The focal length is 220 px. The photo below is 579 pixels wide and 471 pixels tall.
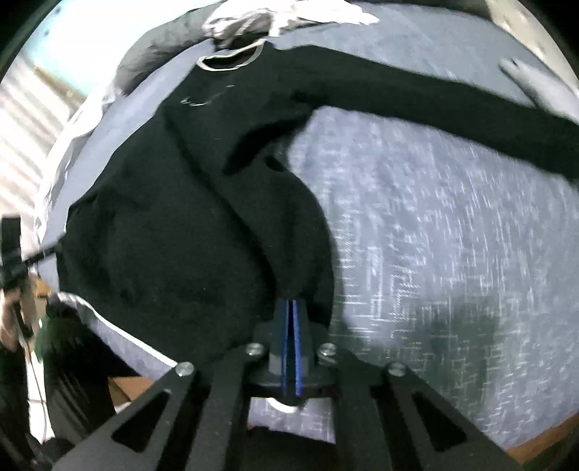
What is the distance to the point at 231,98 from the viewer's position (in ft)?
0.88

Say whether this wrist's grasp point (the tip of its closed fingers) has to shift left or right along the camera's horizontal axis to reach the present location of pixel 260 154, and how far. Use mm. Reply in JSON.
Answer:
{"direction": "left", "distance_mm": 33}

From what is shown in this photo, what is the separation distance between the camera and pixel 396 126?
195 millimetres

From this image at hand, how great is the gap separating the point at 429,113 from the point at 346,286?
0.20 metres

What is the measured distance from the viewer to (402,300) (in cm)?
14.1

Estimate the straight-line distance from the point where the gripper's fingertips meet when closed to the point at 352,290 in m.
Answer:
0.05

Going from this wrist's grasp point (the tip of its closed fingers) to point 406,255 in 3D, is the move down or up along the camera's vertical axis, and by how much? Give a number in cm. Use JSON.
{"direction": "up", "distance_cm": 3.0}

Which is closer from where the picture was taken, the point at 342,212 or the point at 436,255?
the point at 436,255

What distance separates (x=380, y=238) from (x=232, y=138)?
0.612 feet

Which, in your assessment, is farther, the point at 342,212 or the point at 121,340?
the point at 121,340

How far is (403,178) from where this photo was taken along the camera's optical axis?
17.2 cm

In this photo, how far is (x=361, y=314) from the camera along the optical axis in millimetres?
148

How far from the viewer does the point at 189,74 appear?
353 mm

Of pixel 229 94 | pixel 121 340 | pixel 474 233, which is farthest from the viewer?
pixel 229 94

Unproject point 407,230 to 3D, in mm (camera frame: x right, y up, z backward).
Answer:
(92, 13, -156)

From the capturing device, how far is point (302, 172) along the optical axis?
213 mm

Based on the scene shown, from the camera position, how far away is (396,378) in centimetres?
5.7

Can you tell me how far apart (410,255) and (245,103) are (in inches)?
10.66

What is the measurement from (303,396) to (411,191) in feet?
0.57

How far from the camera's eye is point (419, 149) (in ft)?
0.58

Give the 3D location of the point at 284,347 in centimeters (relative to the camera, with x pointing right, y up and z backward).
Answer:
(-0.2, -3.7, -7.7)

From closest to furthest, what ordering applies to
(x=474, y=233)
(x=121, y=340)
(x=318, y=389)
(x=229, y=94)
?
(x=318, y=389) < (x=474, y=233) < (x=121, y=340) < (x=229, y=94)

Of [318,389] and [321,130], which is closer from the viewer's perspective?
[318,389]

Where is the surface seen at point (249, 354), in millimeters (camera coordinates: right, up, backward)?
(-15, -39, -73)

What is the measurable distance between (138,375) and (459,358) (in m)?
0.33

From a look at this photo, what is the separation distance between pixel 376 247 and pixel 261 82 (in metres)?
0.28

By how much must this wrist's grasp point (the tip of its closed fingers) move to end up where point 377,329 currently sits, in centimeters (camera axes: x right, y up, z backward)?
(6.1, -2.2, -1.2)
